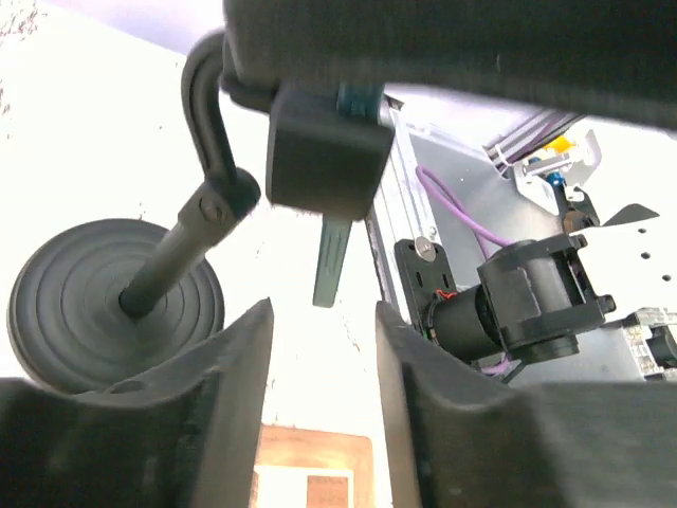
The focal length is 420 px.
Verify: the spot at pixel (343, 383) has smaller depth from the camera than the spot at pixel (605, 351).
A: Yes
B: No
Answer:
A: Yes
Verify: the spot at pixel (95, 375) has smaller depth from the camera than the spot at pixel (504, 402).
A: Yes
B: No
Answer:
B: No
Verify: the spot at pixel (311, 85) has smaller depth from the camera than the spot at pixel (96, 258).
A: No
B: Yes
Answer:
B: Yes
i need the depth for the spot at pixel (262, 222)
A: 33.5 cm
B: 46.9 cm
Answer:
A: 33.5 cm
